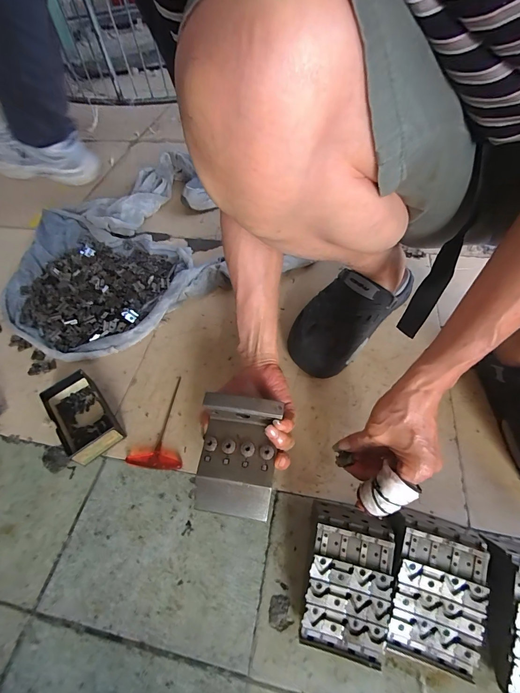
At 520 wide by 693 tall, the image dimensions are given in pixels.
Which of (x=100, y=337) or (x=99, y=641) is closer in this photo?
(x=99, y=641)

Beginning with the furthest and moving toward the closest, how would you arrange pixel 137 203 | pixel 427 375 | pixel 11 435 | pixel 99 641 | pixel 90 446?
1. pixel 137 203
2. pixel 11 435
3. pixel 90 446
4. pixel 99 641
5. pixel 427 375

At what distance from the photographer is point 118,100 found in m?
1.077

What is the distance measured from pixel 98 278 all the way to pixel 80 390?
10.21 inches

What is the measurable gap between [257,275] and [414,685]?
0.467m

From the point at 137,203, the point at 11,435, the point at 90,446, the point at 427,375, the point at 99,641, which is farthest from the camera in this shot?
the point at 137,203

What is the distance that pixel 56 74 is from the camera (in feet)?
2.137

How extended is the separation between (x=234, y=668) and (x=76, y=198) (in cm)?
104.8

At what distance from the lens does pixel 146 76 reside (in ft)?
3.424

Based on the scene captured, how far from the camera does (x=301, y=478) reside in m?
0.431

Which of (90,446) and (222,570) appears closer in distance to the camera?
(222,570)

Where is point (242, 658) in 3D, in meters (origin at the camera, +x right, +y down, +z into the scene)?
(-0.018, 0.324, 0.330)

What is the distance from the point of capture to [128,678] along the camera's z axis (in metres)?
0.326

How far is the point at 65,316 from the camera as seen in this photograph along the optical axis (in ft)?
1.985

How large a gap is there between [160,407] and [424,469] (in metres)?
0.369

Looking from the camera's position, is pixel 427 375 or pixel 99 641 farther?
pixel 99 641

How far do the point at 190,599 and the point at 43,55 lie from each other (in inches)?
37.40

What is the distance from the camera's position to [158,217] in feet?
2.649

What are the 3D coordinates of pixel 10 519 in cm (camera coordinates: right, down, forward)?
(-33.3, 23.1, 42.6)

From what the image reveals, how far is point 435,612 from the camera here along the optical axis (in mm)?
312

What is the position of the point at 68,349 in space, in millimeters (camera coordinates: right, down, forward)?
(-342, 5, 569)

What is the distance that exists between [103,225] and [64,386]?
459 mm

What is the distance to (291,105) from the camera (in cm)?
14.7
